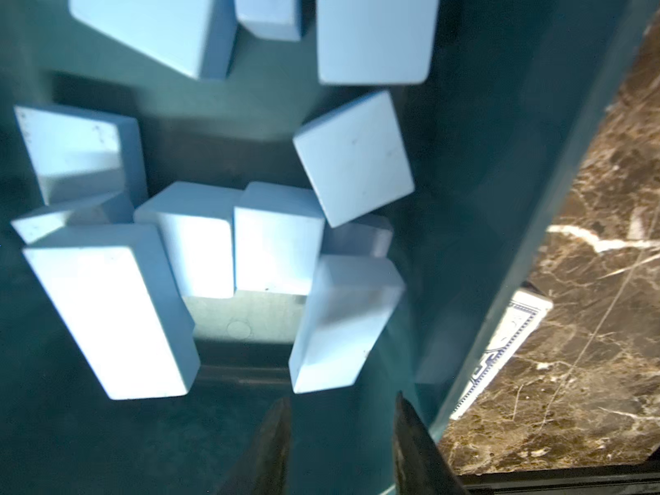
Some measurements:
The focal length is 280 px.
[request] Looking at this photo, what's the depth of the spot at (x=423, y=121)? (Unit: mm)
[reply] 102mm
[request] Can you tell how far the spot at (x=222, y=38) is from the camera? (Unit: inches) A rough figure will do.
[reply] 3in
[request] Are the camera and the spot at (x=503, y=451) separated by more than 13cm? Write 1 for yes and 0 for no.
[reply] 1
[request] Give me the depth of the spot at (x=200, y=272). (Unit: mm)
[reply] 99mm
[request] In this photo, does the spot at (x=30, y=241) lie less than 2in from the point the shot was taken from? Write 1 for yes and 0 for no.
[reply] 0
